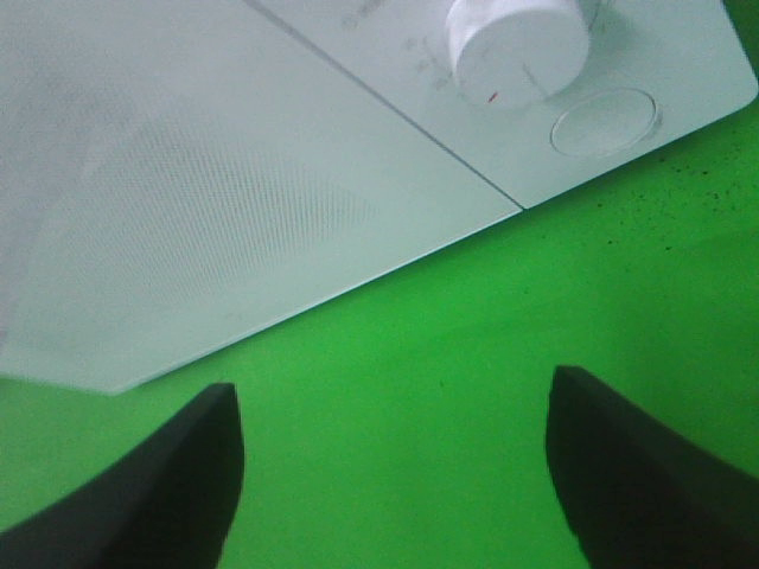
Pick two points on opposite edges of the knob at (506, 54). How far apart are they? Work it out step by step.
True size ≈ 3.5 cm
Endpoints: (450, 54), (587, 54)
Size in the image = 587 - 450 = 137 px
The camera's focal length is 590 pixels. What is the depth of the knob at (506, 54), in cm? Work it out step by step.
Distance from the camera = focal length * true size / size in the image = 590 * 3.5 / 137 = 15.1 cm
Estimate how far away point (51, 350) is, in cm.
33.9
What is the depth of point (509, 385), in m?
0.242
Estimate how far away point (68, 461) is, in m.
0.464
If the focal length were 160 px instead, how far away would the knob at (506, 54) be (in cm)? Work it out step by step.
Distance from the camera = focal length * true size / size in the image = 160 * 3.5 / 137 = 4.1 cm
